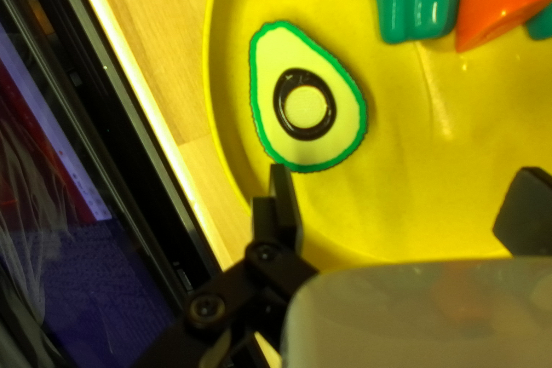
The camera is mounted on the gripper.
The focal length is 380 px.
Would the avocado slice go between two walls 30 mm apart? -> no
I need the length of the avocado slice. -> It's about 65 mm long.
How far into the scene is the avocado slice, counting from the camera? -> Maybe 165 mm.
What's the depth to the yellow plate? -> It's roughly 208 mm from the lens.
